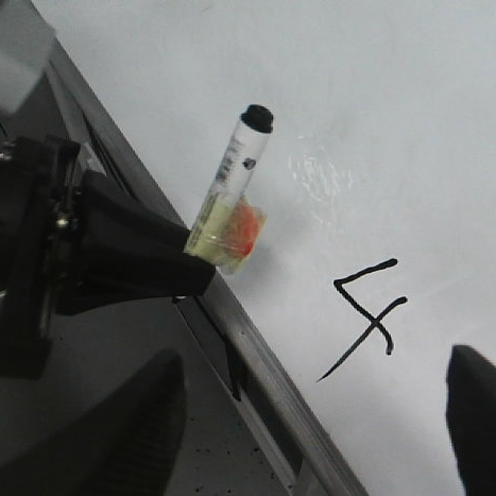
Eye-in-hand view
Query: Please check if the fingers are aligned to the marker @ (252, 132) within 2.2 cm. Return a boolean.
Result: False
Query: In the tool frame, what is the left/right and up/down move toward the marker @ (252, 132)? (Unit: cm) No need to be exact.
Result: The sideways and vertical offset from the gripper's axis to the marker @ (252, 132) is 3 cm to the left and 4 cm up.
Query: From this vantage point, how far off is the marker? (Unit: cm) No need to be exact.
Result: The distance between the lens and the marker is 23 cm.
